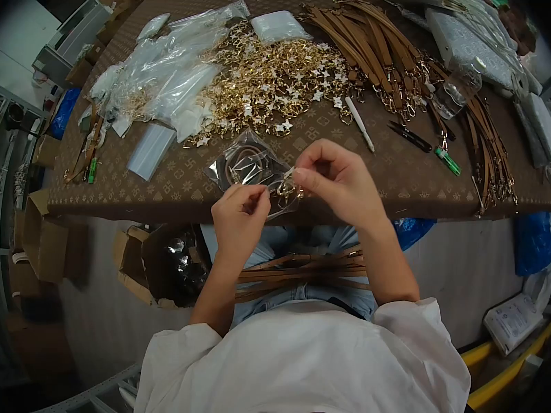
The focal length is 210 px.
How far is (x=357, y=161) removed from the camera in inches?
8.00

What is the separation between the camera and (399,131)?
33.8cm

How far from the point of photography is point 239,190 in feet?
0.91

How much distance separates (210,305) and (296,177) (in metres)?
0.25

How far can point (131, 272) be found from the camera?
0.90 metres

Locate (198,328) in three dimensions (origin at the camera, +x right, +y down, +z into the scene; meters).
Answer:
(-0.118, 0.190, 0.273)

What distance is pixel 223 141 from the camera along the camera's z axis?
15.14 inches

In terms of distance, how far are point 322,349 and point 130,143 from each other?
1.864ft

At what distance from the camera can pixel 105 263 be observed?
106.2 centimetres

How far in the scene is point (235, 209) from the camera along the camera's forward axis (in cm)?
26.6

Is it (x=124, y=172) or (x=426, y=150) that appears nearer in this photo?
(x=426, y=150)

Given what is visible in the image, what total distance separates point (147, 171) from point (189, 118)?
145 mm

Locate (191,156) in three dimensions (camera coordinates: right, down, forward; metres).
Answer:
(-0.165, -0.099, 0.388)

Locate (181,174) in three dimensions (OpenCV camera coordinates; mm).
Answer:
(-185, -64, 383)

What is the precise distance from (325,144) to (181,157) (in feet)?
0.99

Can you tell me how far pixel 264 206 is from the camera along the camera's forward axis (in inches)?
11.46

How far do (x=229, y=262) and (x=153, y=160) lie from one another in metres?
0.29

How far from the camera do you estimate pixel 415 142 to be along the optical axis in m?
0.33

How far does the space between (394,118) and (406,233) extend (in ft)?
2.33
